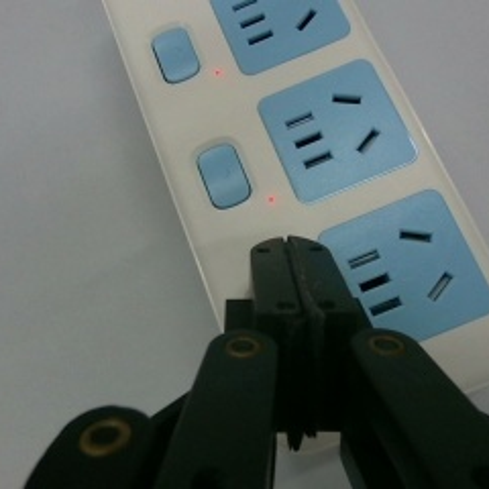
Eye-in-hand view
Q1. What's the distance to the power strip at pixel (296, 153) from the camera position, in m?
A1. About 0.121 m from the camera.

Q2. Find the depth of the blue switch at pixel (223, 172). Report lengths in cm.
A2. The depth is 12.2 cm.

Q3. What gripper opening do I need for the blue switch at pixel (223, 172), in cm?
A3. roughly 1.1 cm

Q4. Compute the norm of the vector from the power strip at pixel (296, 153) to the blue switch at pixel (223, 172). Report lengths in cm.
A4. About 2.1 cm.

